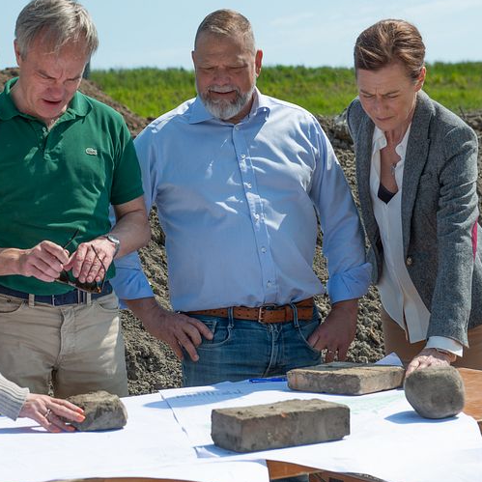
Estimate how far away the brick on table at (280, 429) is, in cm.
229.5
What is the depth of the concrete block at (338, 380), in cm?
276.4
